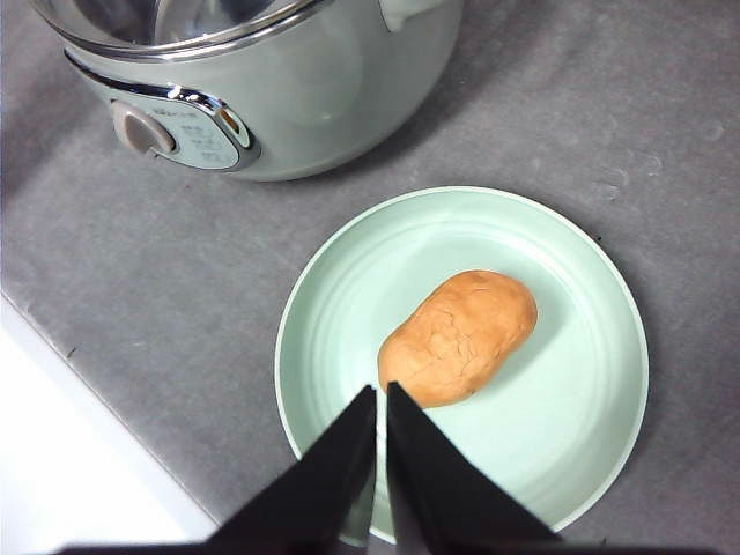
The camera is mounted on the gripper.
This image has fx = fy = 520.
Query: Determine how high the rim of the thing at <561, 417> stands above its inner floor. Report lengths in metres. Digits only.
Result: 0.022
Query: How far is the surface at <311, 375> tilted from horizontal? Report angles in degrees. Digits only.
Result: 35
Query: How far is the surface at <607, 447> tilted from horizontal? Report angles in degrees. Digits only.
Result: 49
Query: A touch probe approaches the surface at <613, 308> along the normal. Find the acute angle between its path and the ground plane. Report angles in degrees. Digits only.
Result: 34
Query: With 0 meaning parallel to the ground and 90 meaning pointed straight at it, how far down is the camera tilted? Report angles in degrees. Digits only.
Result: 67
